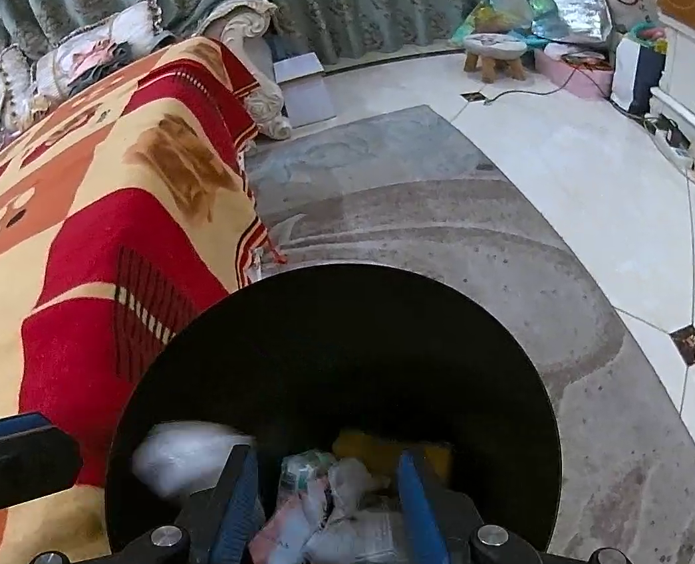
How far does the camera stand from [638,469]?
49.3 centimetres

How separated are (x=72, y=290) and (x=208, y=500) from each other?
218mm

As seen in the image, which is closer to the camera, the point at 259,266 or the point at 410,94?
the point at 259,266

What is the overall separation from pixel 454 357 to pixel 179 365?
14.4cm

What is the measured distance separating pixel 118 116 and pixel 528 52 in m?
1.657

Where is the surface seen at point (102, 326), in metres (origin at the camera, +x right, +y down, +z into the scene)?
(-0.147, 0.022, 0.215)

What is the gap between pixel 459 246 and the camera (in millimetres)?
872

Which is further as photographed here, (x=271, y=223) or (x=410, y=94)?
(x=410, y=94)

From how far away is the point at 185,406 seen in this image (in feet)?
0.681

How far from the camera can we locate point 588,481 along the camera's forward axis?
1.656ft

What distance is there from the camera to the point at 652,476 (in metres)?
0.478

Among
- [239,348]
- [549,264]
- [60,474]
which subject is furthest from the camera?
[549,264]

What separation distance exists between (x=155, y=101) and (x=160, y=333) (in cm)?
39.7

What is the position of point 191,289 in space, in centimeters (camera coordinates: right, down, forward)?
(-13.3, 0.4, 33.5)

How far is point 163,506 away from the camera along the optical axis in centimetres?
17.2

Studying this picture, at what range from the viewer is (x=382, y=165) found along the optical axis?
3.719 feet

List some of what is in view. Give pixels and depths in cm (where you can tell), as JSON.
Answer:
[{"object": "grey rug", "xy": [451, 214], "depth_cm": 94.3}, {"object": "round black bin", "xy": [451, 335], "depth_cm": 19.6}, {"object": "trash", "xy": [318, 520]}]

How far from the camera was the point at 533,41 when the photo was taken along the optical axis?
1.409m
